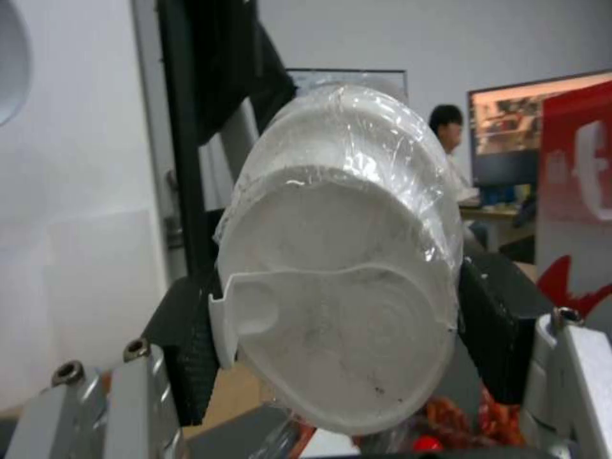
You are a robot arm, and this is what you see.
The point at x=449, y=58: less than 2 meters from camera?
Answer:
nope
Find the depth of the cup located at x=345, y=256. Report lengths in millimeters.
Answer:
Estimated at 102 millimeters.
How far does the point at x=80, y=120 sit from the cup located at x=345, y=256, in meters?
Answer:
roughly 0.608 meters
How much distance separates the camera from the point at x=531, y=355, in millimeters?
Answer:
88 millimeters.
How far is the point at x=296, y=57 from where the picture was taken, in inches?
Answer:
101.1 inches or so.
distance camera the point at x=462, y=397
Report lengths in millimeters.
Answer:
Maybe 408 millimeters.
